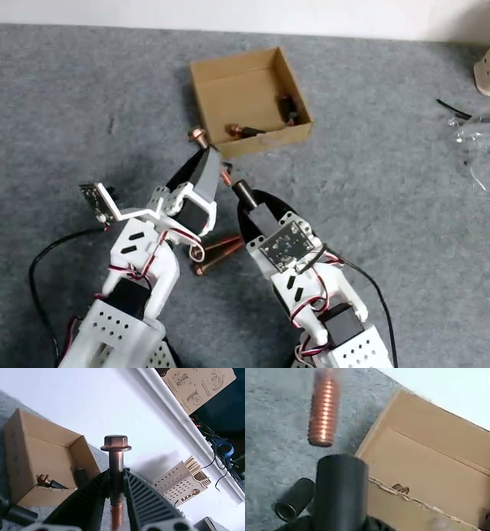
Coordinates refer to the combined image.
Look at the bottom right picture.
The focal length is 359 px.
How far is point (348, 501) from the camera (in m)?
0.128
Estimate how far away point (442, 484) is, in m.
0.352
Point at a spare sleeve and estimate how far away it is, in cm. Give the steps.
Pixel: (293, 498)
Opposite edges: (287, 491), (304, 508)
Size in pixels = √((304 - 287)² + (508 - 491)²) = 24 px
Actual size ≈ 1.8 cm
Distance from the camera = focal length · actual size / size in pixels = 359 · 1.8 / 24 = 26.9 cm
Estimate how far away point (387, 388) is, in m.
0.476
